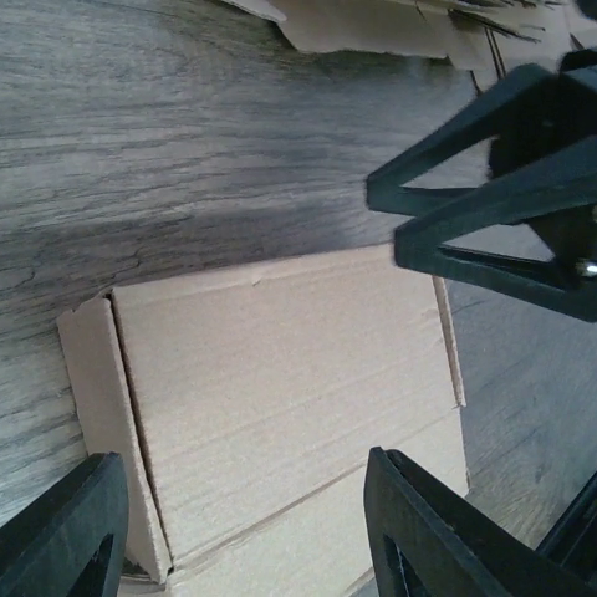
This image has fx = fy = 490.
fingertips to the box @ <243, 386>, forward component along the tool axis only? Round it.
roughly 0.07 metres
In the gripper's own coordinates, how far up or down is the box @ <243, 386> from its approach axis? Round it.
0.03 metres down
